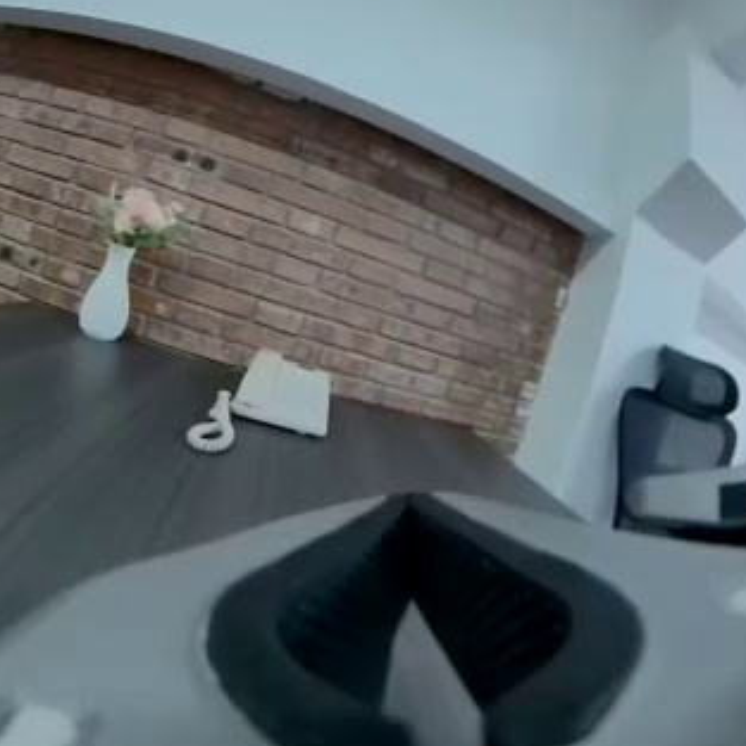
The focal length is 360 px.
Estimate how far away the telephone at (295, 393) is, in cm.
68.3
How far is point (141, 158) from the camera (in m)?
0.723
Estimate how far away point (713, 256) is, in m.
0.968
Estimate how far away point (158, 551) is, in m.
0.235
